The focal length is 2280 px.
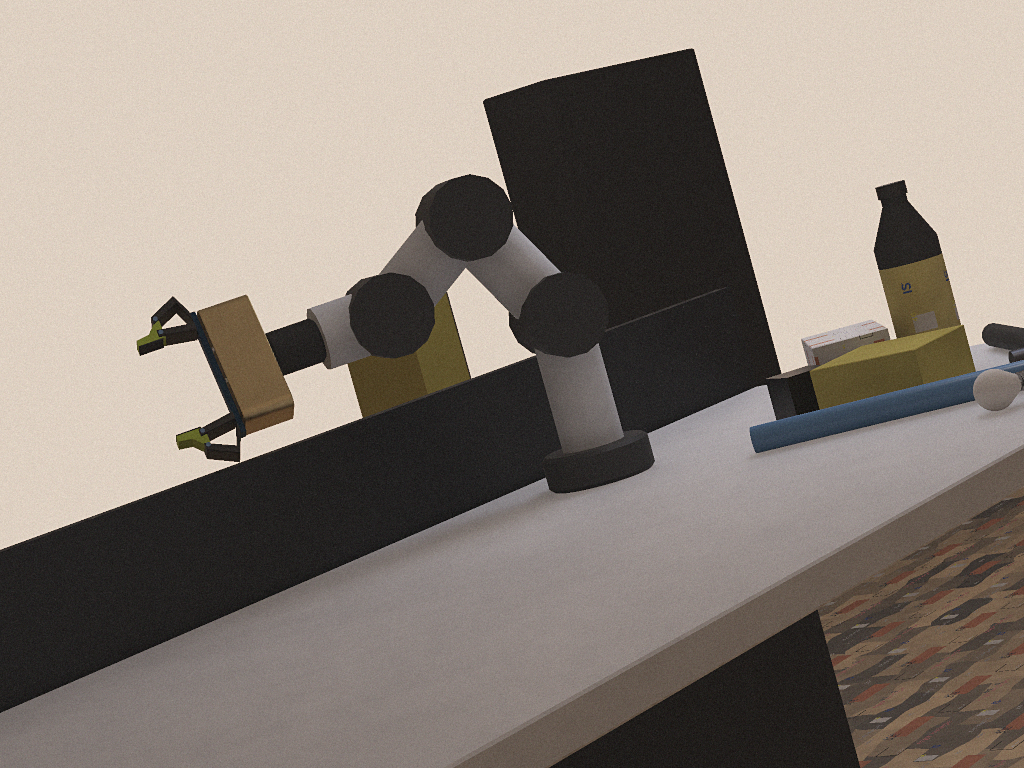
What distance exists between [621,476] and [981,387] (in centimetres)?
38.6

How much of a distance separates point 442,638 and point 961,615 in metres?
2.74

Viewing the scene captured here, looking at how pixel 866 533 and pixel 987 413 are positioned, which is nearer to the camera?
pixel 866 533

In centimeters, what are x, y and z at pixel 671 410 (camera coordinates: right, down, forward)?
(17.7, 2.9, 253.8)

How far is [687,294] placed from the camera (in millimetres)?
4769

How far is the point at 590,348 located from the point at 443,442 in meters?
0.19

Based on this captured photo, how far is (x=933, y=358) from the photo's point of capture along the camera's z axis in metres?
2.12

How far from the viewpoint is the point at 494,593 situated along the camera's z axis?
1.73m

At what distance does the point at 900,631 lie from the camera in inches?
165.17

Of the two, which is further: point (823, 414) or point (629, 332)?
point (629, 332)

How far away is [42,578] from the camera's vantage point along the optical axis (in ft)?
6.15

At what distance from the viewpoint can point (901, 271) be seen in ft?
7.38

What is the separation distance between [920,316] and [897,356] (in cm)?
16.3

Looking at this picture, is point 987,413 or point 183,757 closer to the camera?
point 183,757

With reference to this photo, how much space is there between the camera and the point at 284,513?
2.08m

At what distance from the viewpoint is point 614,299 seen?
15.041 ft

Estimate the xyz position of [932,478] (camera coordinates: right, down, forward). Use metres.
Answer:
(0.313, 0.070, 1.696)
